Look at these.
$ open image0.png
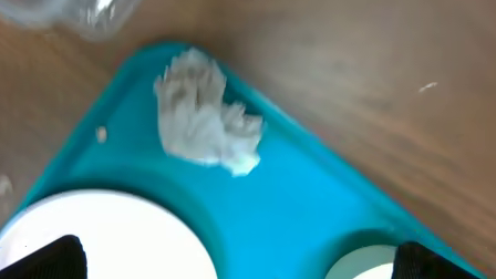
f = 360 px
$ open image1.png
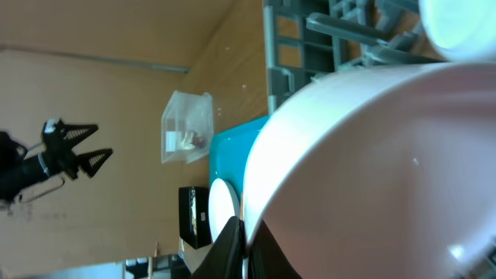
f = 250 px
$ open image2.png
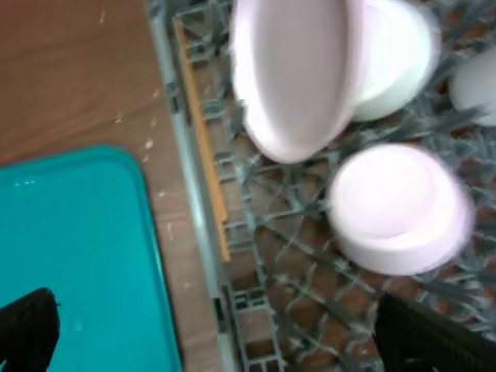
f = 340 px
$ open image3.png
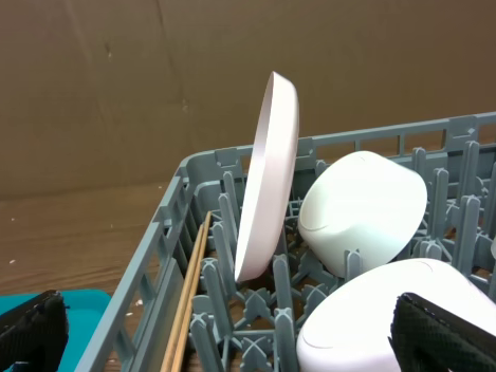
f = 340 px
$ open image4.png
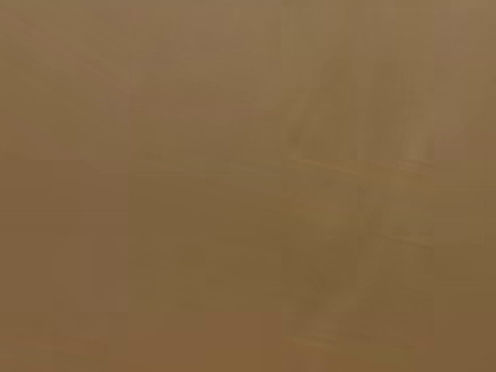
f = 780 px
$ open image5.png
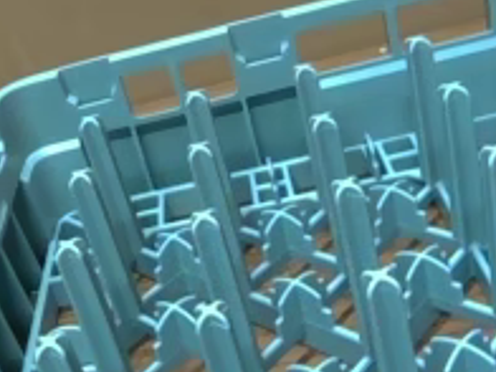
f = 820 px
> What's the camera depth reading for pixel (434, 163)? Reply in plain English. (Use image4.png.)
69.1 cm.
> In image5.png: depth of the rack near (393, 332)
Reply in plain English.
Close to 26.9 cm.
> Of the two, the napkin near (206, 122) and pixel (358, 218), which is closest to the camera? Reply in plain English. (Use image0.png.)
The napkin near (206, 122) is closest.
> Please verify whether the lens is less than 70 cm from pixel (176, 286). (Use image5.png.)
Yep.
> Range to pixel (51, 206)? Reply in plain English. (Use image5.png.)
I'd say 45.4 cm.
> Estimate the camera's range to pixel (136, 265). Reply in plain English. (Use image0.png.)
30.4 cm.
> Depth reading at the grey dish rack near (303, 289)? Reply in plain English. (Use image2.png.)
Somewhere near 36.5 cm.
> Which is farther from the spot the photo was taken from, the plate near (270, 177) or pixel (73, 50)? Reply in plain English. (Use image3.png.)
My answer is pixel (73, 50).
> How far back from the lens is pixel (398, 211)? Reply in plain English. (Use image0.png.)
Maybe 30.3 cm.
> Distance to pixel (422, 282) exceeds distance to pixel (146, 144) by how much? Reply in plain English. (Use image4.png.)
Just about 10.8 cm.
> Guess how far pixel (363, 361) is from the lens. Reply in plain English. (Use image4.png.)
Close to 71.4 cm.
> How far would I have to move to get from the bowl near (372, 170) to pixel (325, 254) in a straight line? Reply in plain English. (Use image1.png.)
~5.7 cm
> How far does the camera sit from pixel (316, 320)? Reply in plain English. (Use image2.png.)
Somewhere near 36.2 cm.
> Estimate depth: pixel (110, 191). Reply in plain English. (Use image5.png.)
About 46.2 cm.
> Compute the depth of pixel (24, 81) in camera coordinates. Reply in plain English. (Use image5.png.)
Its depth is about 43.8 cm.
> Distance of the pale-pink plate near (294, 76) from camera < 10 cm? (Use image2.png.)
Nope.
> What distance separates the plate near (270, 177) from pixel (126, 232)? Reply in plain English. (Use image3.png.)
I'd say 34.9 cm.
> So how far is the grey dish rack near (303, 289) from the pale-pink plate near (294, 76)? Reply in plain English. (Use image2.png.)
Around 21.9 cm, point to point.
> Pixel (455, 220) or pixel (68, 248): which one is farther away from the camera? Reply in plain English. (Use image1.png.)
I'd go with pixel (68, 248).
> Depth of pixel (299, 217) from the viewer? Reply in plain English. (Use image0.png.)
Looks like 30.7 cm.
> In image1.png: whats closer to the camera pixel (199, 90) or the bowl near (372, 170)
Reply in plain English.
The bowl near (372, 170), I think.
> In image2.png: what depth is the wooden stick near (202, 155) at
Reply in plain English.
That's 35.9 cm.
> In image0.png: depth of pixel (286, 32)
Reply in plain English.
It's roughly 27.1 cm from the lens.
